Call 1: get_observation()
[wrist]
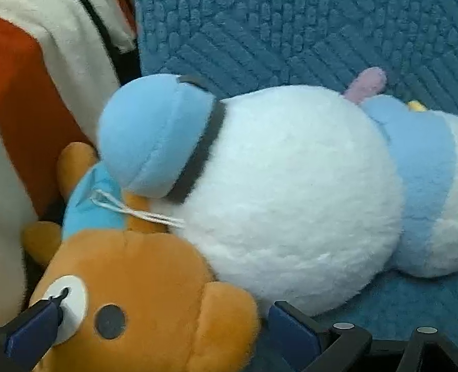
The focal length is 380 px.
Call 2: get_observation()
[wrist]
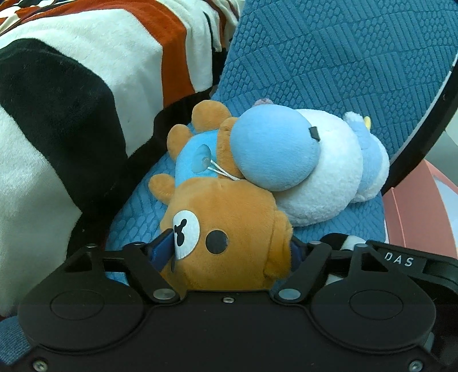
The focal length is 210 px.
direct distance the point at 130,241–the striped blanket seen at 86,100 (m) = 0.144
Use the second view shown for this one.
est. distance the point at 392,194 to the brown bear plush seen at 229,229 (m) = 0.349
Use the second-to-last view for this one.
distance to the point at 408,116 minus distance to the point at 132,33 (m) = -0.190
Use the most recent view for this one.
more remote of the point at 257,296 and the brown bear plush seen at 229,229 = brown bear plush seen at 229,229
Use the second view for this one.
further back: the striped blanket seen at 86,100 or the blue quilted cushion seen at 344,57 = blue quilted cushion
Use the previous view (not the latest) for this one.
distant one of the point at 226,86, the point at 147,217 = point at 226,86
